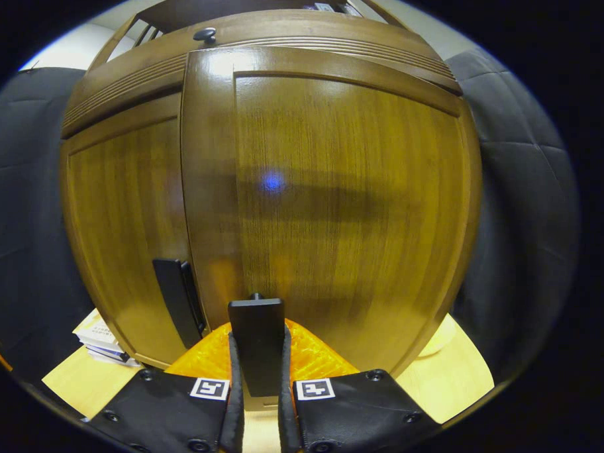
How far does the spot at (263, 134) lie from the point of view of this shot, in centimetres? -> 12.6cm
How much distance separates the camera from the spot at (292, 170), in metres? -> 0.136m
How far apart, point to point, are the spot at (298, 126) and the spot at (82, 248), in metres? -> 0.307m
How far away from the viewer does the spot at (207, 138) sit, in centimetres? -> 10.9cm
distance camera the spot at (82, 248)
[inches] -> 6.5in
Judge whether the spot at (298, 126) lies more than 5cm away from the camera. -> yes
